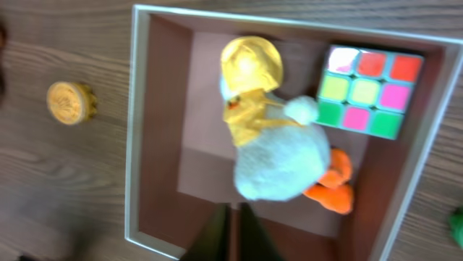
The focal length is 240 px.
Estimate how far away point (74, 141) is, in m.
0.322
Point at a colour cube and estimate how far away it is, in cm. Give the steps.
Location: (370, 76)
Endpoints: (359, 131), (376, 50)
Span in pixels = sqrt((376 - 359)^2 + (131 - 50)^2) = 83 px
Real span ≈ 5.5 cm
Depth = focal length * real span / span in pixels = 240 * 5.5 / 83 = 15.9 cm
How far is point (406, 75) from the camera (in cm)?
15.0
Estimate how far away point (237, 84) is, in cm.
18.9
